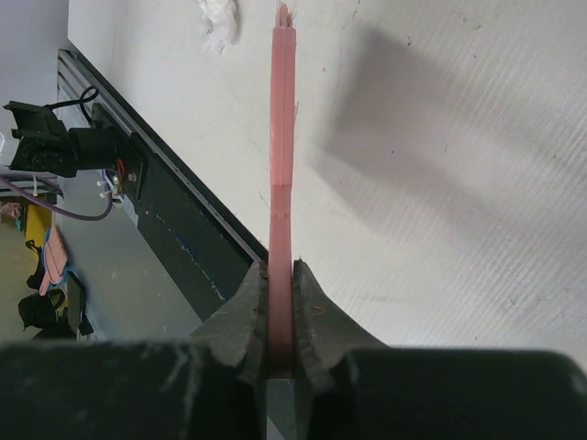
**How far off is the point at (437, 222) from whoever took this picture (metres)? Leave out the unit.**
0.258

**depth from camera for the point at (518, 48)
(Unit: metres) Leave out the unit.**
0.213

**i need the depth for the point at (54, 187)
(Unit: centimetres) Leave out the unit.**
86.7

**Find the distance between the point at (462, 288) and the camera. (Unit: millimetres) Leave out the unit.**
252

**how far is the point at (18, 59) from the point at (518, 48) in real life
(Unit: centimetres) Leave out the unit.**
82.8

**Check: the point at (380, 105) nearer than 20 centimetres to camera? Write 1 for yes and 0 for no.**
0

